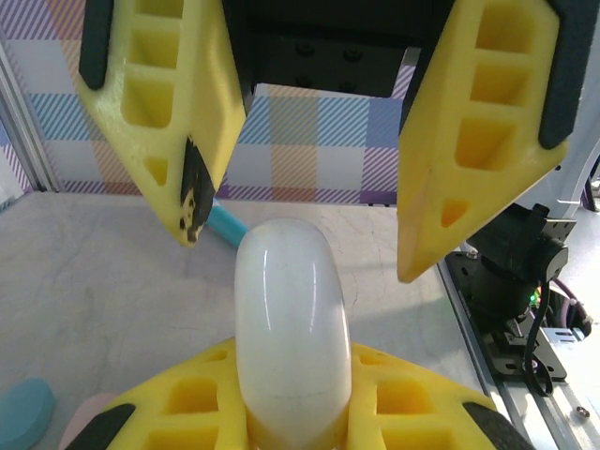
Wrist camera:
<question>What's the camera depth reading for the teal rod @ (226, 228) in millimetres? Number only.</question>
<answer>537</answer>
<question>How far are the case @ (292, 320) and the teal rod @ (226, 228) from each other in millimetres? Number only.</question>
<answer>489</answer>
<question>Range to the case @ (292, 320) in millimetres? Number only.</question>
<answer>58</answer>
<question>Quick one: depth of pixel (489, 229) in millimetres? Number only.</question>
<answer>364</answer>
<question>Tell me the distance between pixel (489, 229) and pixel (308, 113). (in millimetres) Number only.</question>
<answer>388</answer>
